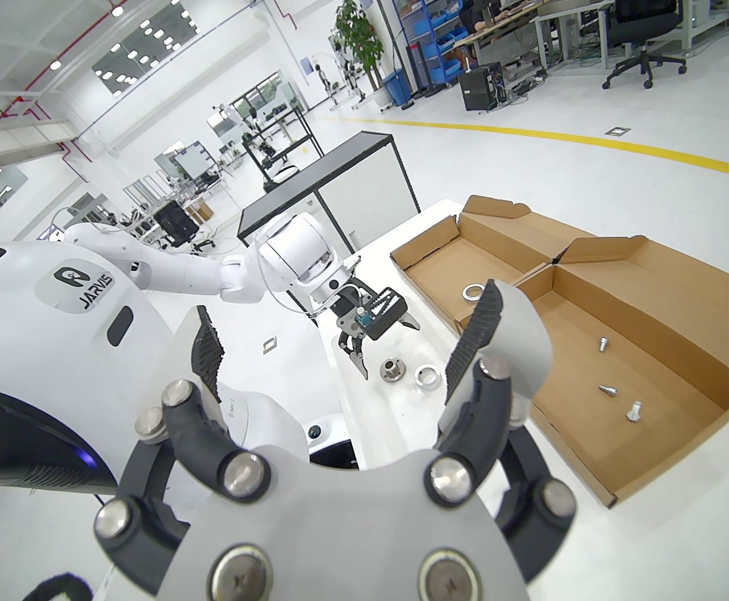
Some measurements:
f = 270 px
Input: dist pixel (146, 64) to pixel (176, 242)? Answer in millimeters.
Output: 4072 millimeters
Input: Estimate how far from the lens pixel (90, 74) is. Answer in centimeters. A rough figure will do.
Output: 467 centimeters
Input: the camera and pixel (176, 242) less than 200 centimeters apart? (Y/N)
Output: N
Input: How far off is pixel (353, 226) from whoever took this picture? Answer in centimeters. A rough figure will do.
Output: 121 centimeters
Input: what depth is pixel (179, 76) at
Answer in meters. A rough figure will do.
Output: 4.90 meters
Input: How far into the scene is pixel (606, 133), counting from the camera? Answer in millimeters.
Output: 1898 millimeters
